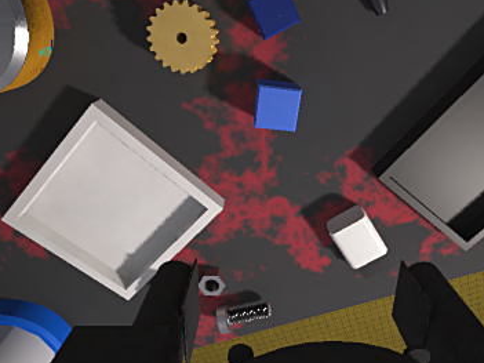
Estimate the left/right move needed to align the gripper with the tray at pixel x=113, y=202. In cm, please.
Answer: 11.9 centimeters left
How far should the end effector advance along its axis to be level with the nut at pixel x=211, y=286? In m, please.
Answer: 0.141 meters
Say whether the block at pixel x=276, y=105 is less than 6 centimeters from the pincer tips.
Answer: No
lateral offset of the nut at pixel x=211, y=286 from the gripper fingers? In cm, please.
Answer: 5.3 centimeters left
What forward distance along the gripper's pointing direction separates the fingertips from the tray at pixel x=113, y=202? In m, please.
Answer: 0.136 meters
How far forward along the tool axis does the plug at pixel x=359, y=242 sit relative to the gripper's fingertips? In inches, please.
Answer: 4.9 inches
